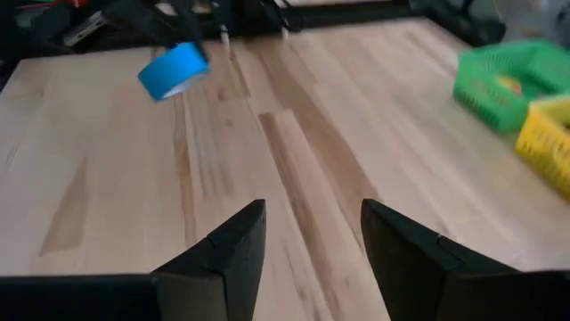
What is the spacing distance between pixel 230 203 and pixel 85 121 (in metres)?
0.225

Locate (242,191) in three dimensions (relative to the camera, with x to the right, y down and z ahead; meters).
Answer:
(-0.048, 0.030, 0.286)

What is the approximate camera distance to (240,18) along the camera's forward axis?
502mm

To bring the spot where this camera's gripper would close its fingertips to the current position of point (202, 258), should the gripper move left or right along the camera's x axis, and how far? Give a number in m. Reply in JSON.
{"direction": "left", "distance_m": 0.030}

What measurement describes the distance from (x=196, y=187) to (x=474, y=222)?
0.270 m

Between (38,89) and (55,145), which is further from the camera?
(38,89)

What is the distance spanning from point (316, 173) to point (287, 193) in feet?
0.135

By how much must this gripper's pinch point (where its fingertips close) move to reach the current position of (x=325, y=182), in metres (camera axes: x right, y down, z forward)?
(0.025, 0.004, 0.187)

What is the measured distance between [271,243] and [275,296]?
0.044 meters

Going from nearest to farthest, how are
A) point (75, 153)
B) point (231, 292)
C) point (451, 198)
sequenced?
point (231, 292) → point (451, 198) → point (75, 153)

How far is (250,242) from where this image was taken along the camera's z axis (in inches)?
3.06

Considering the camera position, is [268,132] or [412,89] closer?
[268,132]

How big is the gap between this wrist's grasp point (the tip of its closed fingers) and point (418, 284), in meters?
0.047

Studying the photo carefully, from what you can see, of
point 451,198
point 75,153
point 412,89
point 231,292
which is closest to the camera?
point 231,292

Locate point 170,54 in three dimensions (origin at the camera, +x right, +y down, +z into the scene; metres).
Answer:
(-0.106, -0.093, 0.251)

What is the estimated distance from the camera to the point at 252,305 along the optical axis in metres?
0.084

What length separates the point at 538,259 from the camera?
245 millimetres

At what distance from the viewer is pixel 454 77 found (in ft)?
1.460

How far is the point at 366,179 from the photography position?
30.0cm

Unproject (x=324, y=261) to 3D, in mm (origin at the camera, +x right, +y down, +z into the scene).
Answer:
(28, 84, 239)

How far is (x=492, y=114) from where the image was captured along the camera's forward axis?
0.353 meters

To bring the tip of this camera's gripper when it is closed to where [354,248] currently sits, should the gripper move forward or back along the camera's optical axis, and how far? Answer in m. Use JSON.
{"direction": "forward", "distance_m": 0.139}

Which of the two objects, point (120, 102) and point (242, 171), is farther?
point (120, 102)

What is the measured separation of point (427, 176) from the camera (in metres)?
0.306

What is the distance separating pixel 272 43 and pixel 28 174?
0.385 m

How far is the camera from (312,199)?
0.924 feet

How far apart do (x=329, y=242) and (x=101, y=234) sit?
0.200 meters
